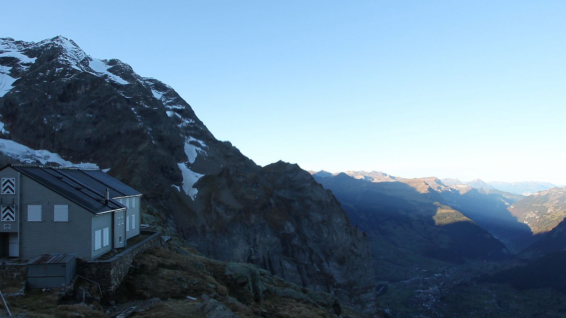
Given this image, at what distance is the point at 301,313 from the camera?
35557 millimetres

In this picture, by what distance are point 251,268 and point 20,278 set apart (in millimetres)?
24368

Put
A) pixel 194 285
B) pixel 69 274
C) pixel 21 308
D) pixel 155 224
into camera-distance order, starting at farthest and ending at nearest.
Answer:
pixel 155 224 > pixel 194 285 > pixel 69 274 > pixel 21 308

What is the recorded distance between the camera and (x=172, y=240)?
53467 millimetres

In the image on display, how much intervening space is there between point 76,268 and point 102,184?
637 inches

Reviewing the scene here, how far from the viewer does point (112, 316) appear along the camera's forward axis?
2428 cm

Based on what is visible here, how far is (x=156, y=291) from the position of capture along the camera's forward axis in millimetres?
30034

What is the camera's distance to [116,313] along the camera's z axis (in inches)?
987

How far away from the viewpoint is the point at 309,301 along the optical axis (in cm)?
4347

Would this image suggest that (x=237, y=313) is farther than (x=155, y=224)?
No

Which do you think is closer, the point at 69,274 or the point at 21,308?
the point at 21,308

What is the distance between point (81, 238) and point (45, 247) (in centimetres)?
321

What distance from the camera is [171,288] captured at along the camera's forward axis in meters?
31.0

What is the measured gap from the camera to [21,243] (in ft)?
94.5

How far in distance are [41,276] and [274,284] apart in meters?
26.6

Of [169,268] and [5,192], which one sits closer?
[5,192]

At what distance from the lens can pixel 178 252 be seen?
46.9 m

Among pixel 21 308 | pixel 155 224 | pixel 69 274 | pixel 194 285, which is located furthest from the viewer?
pixel 155 224

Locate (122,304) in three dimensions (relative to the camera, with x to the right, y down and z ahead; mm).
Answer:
(-12109, 11031, 27350)

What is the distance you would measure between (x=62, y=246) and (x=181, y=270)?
11.0 metres

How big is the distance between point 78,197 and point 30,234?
4592 mm

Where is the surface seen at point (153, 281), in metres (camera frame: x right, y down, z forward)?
(-11.16, 10.62, 31.44)

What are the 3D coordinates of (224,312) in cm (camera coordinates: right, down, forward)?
(-393, 1029, 2459)
